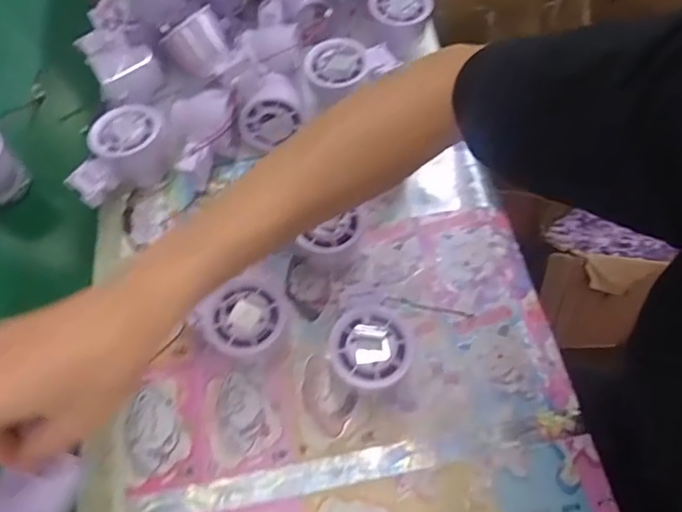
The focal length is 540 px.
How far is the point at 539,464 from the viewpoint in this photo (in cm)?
38.9

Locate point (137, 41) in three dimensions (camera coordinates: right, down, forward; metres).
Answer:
(-0.190, -0.200, 0.508)

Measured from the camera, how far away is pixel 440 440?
0.399 meters

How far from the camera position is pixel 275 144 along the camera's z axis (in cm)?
49.5

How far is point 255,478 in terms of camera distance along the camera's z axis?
384 mm

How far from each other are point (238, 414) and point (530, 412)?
0.219 m

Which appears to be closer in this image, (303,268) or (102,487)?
(102,487)

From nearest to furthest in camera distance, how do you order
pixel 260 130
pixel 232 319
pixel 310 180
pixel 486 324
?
pixel 310 180
pixel 232 319
pixel 486 324
pixel 260 130

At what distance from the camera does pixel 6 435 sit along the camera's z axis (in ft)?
0.927

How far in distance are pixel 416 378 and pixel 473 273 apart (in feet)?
0.335

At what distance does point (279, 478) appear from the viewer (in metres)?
0.384

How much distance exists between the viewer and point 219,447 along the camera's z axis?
396 millimetres

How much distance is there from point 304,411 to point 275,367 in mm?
42

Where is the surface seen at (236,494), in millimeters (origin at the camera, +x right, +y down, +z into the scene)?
(-73, 166, 379)

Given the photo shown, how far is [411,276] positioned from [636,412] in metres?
0.278

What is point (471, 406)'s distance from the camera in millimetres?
411

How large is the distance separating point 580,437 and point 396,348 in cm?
16.1

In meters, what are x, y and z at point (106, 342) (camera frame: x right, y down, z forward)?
(-0.121, 0.045, 0.280)

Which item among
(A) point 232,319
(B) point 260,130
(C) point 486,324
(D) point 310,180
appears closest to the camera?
(D) point 310,180

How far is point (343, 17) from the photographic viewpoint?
1.763ft

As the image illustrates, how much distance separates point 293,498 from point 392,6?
1.444 feet

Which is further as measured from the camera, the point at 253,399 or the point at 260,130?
the point at 260,130
